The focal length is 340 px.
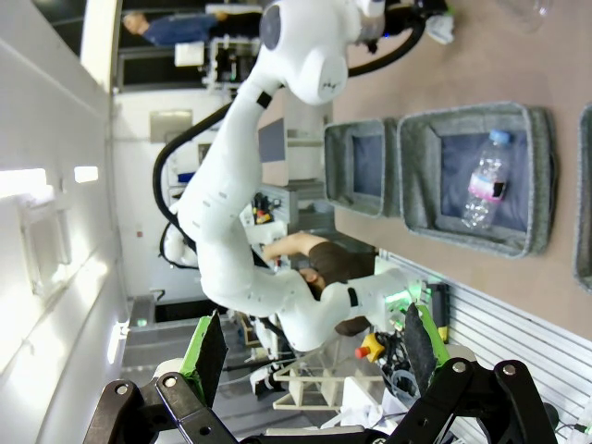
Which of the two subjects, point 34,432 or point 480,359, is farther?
point 34,432

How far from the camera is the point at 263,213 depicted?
2.30 metres

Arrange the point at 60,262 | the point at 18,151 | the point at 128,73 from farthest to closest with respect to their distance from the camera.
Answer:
the point at 128,73 > the point at 60,262 > the point at 18,151

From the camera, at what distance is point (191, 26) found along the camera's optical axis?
254.3cm

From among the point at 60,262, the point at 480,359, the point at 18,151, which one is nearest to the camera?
the point at 480,359

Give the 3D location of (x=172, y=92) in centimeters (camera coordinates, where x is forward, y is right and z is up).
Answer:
(558.8, -224.0, 255.0)

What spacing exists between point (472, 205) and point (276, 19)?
417 millimetres

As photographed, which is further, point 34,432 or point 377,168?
point 34,432

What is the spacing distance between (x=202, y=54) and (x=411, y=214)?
201.57 inches

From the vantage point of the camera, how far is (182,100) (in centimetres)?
569.7

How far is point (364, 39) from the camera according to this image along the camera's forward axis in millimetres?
459

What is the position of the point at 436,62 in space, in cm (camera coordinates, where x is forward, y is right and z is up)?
(58.2, 28.3, 33.9)

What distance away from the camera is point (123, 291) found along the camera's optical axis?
211.42 inches

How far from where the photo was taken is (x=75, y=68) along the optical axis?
3195 mm

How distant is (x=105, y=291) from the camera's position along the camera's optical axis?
14.044 feet

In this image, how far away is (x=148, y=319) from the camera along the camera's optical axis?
5126mm

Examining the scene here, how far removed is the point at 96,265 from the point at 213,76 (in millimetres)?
3259

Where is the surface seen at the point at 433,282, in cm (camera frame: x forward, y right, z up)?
(86.4, 37.5, -13.9)

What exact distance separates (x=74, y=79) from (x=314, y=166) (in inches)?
129.44

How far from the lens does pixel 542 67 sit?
36.7 cm

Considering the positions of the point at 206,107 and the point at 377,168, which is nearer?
the point at 377,168

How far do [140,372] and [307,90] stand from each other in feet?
14.02

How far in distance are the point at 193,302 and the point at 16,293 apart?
437.0 centimetres
